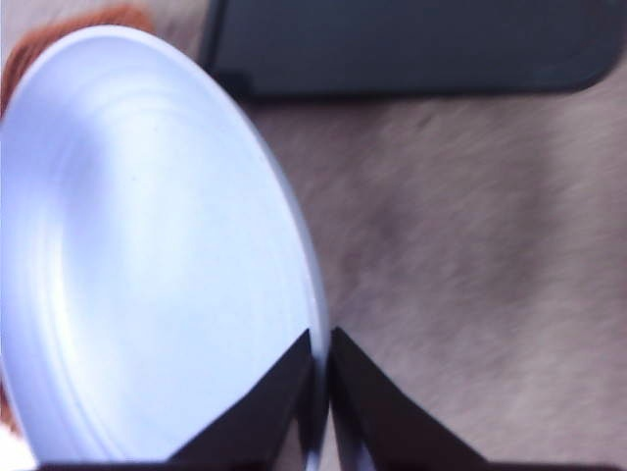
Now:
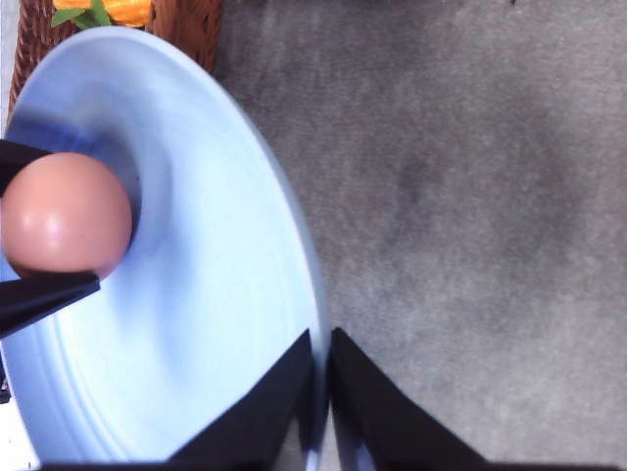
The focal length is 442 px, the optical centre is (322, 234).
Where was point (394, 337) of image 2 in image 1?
hidden
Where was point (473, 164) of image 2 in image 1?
[402, 254]
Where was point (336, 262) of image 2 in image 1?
hidden
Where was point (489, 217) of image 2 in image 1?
[417, 301]
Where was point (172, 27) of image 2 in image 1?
hidden
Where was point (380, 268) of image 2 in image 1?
hidden
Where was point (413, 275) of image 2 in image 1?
hidden
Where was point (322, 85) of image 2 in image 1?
hidden
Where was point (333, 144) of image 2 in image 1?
hidden
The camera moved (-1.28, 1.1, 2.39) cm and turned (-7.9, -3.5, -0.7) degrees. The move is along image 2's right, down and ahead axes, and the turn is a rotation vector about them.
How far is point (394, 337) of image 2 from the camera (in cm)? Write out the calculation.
Match in image 1: hidden, so can't triangulate
Depth ≈ 21.8 cm
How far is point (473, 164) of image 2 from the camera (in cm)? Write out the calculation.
Match in image 1: (402, 254)
Lens distortion: small
Without the rotation = (402, 254) rotated by (7.9, 3.5, 0.7) degrees = (431, 194)
Shift in x = 431 - 473 = -42 px
Pixels from centre = 431 - 322 = 109 px
Depth = (focal length · move right - pixels from centre · move ahead) / shift = (442 · (-1.28) - 109 · 2.39) / (-42) = (-565.76 - 260.51) / (-42) = -826.27 / (-42) = 19.7 cm
